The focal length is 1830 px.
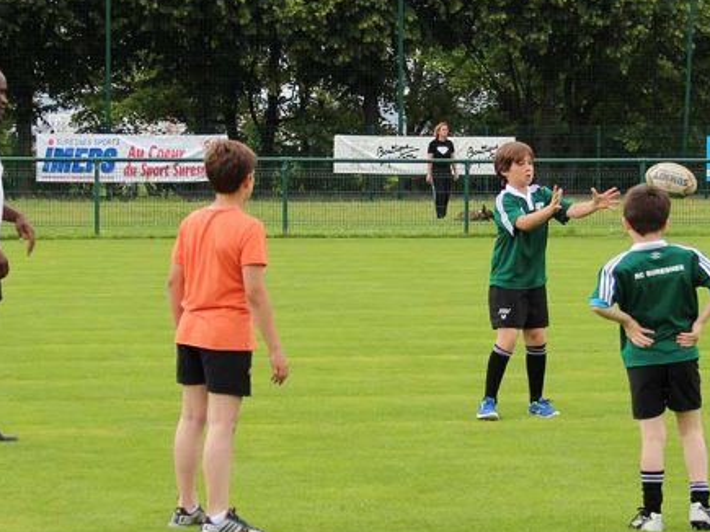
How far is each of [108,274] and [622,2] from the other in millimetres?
32627

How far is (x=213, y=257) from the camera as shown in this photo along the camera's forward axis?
6928 millimetres

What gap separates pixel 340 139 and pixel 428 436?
33.5 m

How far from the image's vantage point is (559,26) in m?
52.2

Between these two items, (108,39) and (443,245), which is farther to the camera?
(108,39)

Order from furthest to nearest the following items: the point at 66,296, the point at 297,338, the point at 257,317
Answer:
1. the point at 66,296
2. the point at 297,338
3. the point at 257,317

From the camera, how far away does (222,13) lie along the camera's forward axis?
49.1m

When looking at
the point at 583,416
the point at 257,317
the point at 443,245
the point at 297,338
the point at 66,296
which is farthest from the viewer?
the point at 443,245

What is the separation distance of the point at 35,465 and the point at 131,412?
1.83 m

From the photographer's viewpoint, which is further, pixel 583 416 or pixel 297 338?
pixel 297 338

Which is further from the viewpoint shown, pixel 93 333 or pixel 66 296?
pixel 66 296

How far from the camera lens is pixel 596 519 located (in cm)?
741

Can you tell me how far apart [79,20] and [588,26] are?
1427 cm

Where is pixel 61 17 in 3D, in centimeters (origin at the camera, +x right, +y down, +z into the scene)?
(-777, -660, 4880)

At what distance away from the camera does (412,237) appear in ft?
99.6

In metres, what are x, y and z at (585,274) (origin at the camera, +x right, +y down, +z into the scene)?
(2.76, 0.11, 21.86)

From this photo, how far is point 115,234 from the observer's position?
30313 mm

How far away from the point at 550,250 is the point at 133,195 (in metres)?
8.63

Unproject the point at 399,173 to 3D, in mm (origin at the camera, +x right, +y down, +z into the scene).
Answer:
(810, -1689, 33494)

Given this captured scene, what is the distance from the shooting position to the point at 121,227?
102 feet

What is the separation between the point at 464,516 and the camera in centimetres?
750

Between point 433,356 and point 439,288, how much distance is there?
20.7 ft

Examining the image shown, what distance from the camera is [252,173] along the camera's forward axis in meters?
7.00
